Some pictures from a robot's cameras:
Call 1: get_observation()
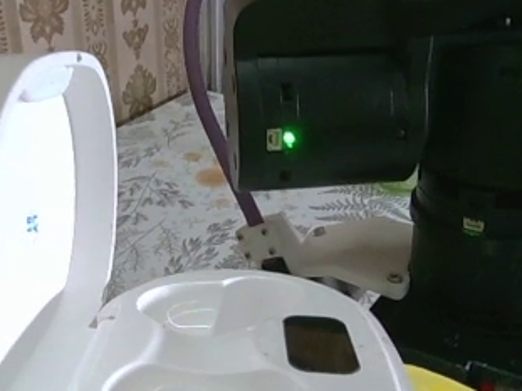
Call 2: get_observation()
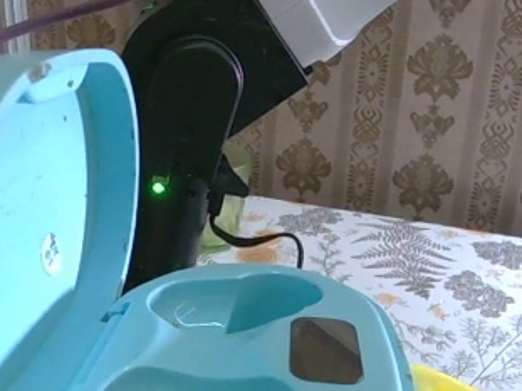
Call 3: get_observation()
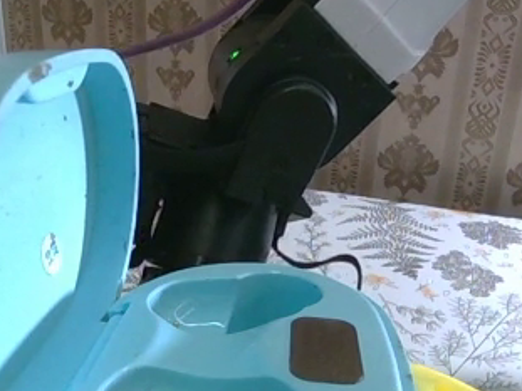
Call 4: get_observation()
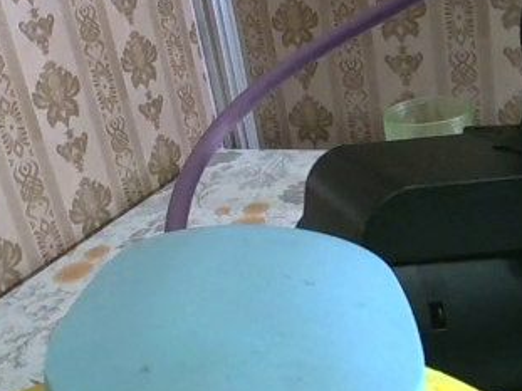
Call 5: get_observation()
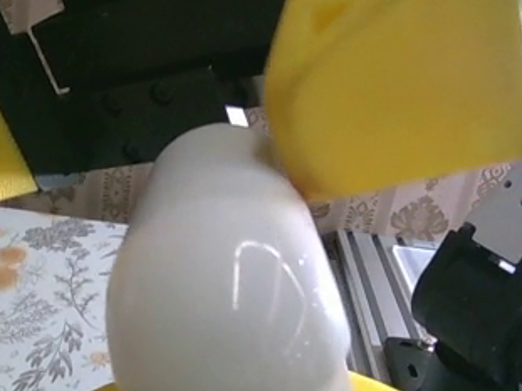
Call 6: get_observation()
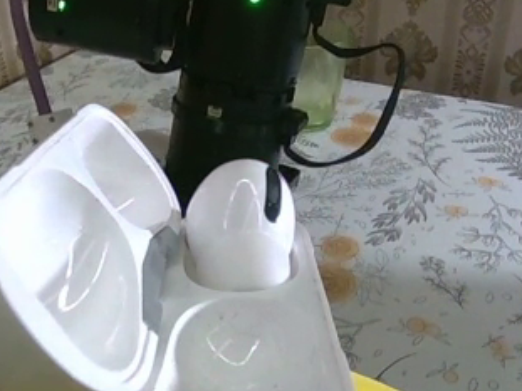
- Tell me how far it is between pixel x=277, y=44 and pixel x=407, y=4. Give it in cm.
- Straight line: 49.2 centimetres.
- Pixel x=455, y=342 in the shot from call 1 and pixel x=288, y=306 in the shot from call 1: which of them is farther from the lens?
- The more distant is pixel x=455, y=342 in the shot from call 1.
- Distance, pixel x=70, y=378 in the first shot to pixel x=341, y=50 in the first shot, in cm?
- Somewhere around 15.1 centimetres.
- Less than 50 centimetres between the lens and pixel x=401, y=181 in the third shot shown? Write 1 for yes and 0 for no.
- 0
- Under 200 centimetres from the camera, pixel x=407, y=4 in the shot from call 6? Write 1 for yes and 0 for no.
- 1
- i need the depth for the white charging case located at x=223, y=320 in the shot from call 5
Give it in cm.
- The white charging case located at x=223, y=320 in the shot from call 5 sits about 5.1 centimetres away.
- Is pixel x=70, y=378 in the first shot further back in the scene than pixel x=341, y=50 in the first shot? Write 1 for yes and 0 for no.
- 0
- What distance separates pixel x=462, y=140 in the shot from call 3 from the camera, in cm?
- I'd say 72.5 centimetres.
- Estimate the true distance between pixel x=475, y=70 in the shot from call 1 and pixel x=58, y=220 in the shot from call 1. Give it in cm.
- approx 15.5 centimetres
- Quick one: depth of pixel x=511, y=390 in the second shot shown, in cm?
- Looks like 48.1 centimetres.
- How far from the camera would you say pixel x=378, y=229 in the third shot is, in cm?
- 65.3 centimetres from the camera.
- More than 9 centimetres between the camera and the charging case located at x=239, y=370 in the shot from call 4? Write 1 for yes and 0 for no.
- 0
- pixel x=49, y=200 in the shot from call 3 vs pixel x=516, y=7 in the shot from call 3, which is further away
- The more distant is pixel x=516, y=7 in the shot from call 3.
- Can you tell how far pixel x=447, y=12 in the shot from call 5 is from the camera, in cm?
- Estimated at 7.2 centimetres.
